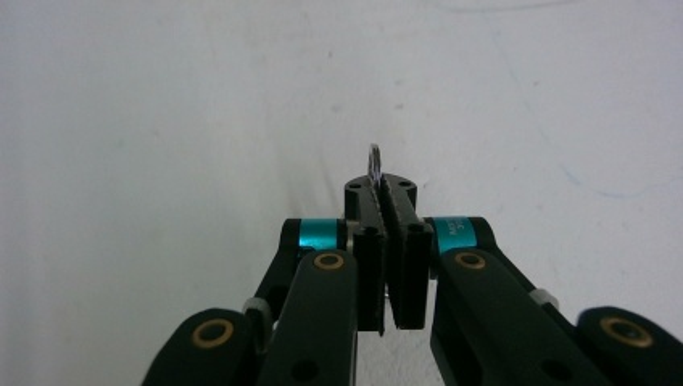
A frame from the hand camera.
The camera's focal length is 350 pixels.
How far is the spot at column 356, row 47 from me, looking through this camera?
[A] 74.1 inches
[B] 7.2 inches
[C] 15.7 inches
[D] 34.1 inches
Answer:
B
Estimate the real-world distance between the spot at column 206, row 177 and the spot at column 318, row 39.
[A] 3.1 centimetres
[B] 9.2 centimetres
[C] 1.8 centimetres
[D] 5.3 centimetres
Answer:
B
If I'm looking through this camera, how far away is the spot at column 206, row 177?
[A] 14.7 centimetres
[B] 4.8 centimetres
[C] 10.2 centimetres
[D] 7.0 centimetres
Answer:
A
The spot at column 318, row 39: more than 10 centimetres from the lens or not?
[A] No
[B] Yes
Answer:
B
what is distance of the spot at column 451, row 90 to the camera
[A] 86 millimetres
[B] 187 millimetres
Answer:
B
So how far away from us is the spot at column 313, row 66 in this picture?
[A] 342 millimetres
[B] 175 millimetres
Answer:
B
